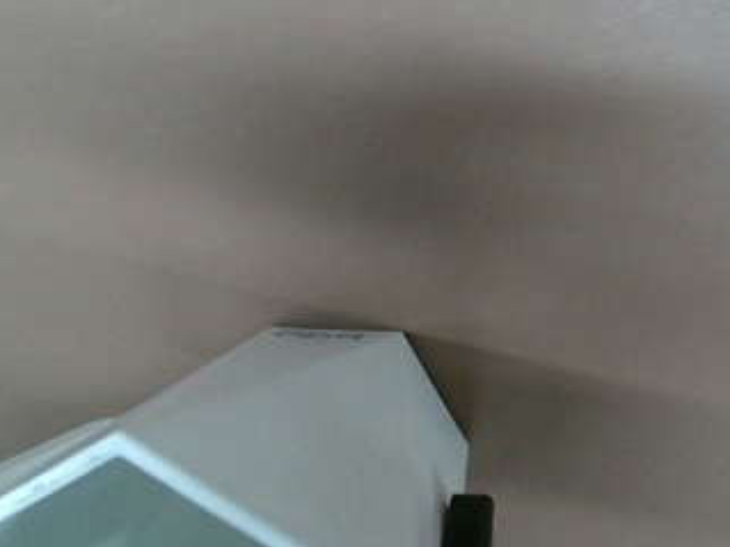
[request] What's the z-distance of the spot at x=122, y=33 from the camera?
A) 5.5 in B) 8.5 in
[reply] B
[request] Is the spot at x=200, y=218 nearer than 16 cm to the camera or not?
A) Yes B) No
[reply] B
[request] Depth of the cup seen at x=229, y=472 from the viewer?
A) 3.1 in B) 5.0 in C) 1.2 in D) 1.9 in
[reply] B
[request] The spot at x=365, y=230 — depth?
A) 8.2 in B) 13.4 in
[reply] A
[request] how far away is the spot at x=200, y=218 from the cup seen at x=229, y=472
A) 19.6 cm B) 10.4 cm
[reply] B
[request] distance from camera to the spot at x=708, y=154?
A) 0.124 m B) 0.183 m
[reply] B
